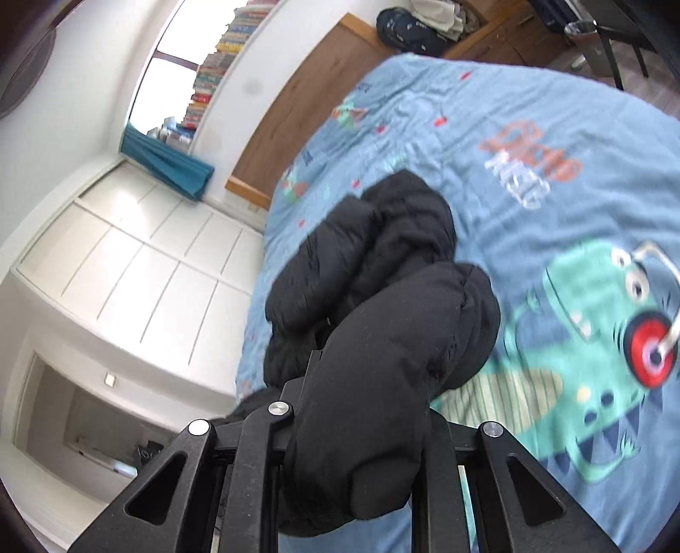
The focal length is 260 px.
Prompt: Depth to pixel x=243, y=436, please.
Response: 6.6 cm, roughly.

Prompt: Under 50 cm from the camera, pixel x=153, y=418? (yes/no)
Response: no

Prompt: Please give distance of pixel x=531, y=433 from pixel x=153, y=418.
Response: approx 183.9 cm

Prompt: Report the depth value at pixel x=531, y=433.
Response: The camera is 15.8 cm from pixel x=531, y=433.

